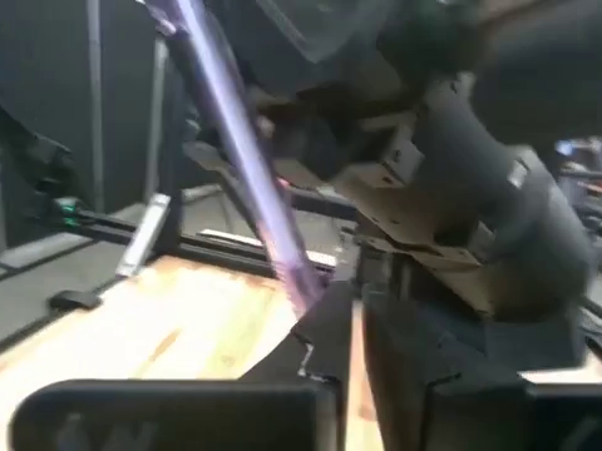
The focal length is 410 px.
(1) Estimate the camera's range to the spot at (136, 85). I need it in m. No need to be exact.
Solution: 3.18
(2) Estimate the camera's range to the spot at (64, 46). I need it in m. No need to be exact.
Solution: 2.45
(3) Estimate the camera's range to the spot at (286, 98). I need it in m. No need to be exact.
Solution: 0.09
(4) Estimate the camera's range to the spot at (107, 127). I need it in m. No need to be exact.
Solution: 2.99
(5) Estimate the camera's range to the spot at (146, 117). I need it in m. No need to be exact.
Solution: 3.43
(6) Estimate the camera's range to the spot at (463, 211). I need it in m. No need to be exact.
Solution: 0.12
